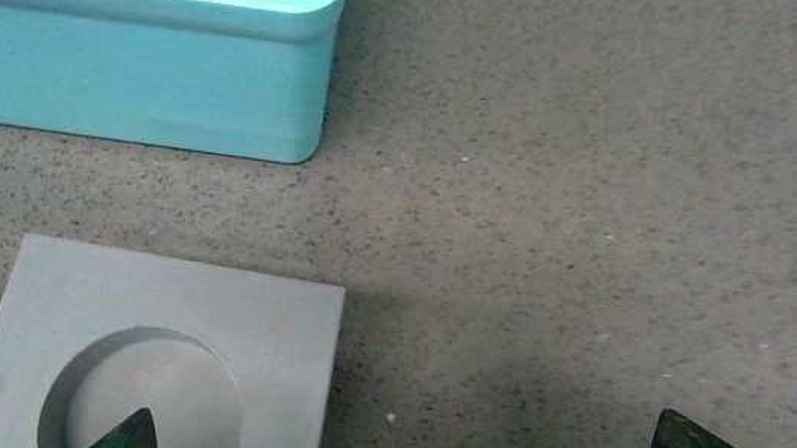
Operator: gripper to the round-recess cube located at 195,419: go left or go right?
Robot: left
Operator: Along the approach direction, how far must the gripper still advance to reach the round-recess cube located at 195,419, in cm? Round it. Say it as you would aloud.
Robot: four centimetres
